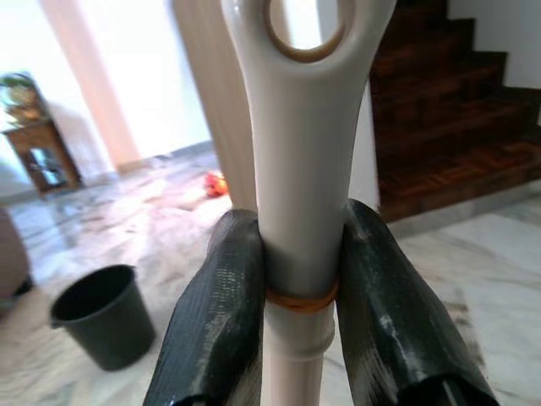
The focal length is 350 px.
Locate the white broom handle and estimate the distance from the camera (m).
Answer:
(300, 168), 0.068 m

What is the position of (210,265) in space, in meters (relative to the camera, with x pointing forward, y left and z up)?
(0.068, 0.012, -0.013)

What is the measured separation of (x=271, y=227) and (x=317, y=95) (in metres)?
0.031

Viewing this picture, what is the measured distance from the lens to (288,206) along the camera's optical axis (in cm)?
7.3

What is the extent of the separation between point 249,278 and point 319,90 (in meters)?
0.037

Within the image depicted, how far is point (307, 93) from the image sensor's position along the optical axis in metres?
0.060

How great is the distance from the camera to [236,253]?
70mm

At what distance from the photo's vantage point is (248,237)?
0.249ft

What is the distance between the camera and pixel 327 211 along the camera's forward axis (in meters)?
0.074

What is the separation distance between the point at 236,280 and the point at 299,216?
2.0 cm

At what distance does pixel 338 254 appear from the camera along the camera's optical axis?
0.263 feet

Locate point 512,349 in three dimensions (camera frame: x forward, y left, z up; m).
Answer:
(0.835, -0.589, -0.363)

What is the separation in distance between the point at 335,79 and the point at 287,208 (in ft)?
0.089

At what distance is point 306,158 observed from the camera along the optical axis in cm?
6.7

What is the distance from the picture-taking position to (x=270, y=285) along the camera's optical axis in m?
0.086
